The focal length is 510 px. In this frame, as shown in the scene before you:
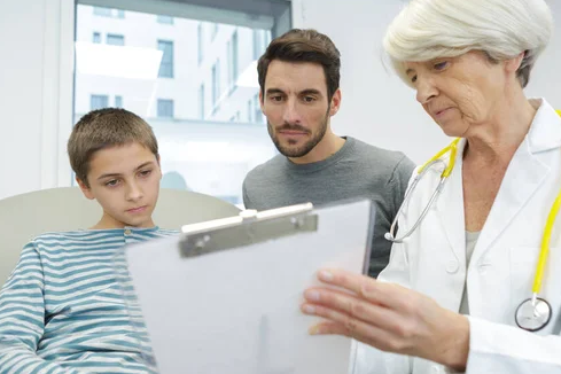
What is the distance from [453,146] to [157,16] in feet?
5.80

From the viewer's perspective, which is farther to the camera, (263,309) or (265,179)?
(265,179)

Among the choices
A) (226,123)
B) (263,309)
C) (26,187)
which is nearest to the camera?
(263,309)

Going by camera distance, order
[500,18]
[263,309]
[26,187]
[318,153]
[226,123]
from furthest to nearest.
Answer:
[226,123], [26,187], [318,153], [500,18], [263,309]

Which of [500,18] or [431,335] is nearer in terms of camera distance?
[431,335]

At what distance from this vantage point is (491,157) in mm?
1047

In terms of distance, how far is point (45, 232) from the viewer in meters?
1.31

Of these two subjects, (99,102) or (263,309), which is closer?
(263,309)

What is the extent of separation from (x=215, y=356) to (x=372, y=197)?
960 millimetres

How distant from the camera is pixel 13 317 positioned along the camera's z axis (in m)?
0.99

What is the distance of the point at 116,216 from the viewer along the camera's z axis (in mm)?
1231

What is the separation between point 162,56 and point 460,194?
5.83 ft

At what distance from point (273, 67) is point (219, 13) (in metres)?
1.13

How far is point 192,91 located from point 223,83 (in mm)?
170

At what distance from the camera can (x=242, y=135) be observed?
2451 mm

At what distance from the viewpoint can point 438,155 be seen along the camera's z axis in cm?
117

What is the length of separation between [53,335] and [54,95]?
53.9 inches

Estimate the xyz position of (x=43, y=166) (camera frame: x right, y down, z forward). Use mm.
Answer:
(-957, -81, 2073)

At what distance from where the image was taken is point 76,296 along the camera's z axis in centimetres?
108

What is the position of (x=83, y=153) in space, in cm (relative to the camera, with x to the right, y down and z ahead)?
(-46, -8, 120)

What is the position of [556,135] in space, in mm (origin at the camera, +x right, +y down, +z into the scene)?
(519, -96, 939)

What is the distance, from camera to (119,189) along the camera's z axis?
1191mm

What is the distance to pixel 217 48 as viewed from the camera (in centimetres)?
252
